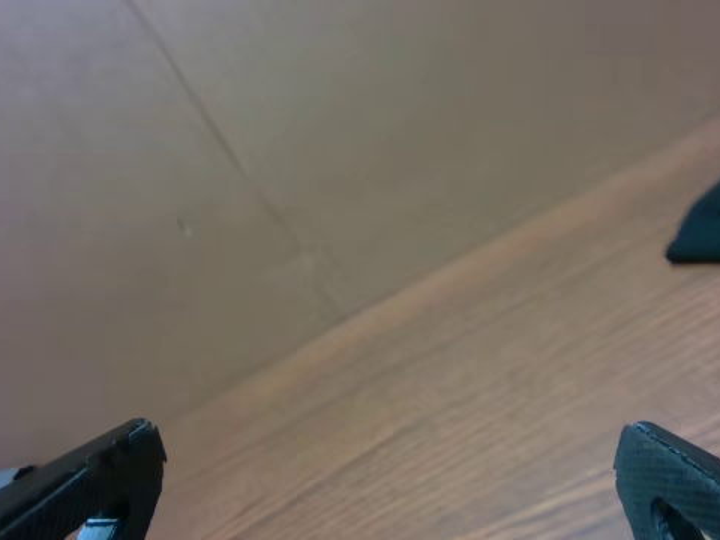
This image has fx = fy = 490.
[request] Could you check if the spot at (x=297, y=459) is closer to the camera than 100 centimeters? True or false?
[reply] True
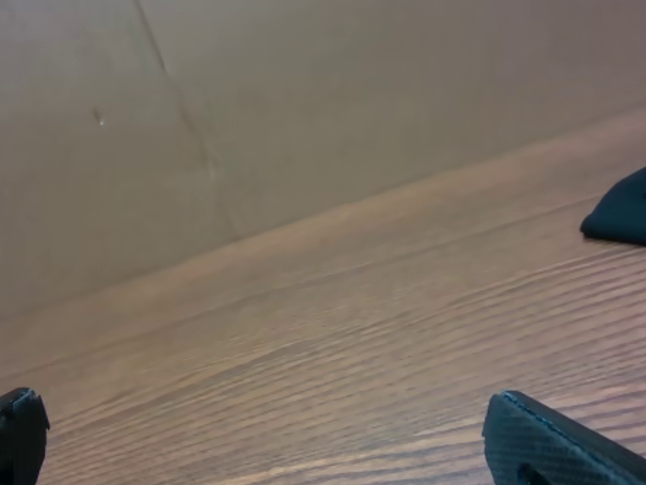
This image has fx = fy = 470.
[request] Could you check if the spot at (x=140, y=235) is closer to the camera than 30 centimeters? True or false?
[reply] False
